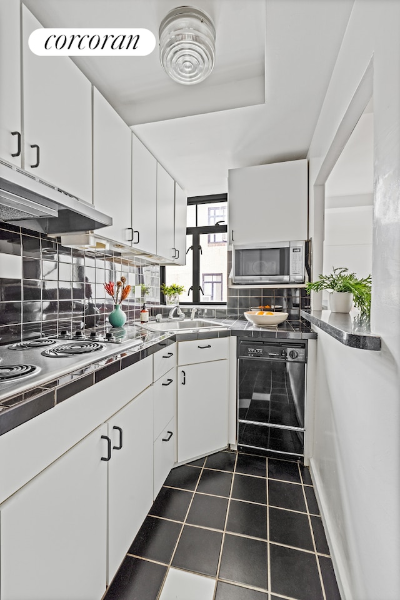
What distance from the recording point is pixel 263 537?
144 centimetres

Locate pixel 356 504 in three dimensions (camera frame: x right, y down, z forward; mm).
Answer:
(542, 706, 1005)

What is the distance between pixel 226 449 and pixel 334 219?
193 centimetres

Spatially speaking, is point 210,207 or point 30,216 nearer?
point 30,216

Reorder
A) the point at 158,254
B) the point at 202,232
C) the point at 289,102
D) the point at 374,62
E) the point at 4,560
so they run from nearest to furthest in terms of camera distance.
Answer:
the point at 4,560
the point at 374,62
the point at 289,102
the point at 158,254
the point at 202,232

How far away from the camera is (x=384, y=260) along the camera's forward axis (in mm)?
810

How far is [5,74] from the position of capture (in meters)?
1.03

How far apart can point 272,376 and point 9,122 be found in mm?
1996

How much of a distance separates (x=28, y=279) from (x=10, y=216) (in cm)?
32

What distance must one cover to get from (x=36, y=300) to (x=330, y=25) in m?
1.89

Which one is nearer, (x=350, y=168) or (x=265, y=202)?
(x=350, y=168)

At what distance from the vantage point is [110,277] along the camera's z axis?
2215 mm

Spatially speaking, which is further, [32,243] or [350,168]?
[350,168]

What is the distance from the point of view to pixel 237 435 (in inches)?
86.7

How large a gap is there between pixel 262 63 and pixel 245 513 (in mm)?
2504

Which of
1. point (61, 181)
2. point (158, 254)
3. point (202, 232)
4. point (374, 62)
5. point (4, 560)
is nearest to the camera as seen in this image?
point (4, 560)

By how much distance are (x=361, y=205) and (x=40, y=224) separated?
83.0 inches

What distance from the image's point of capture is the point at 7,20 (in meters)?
1.04

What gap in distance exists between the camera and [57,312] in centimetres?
169

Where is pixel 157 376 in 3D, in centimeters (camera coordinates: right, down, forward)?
(-24, 43, 165)

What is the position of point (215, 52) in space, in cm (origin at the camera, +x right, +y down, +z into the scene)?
(9, -133, 156)

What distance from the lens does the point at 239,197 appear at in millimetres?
2551

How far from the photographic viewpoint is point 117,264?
91.0 inches
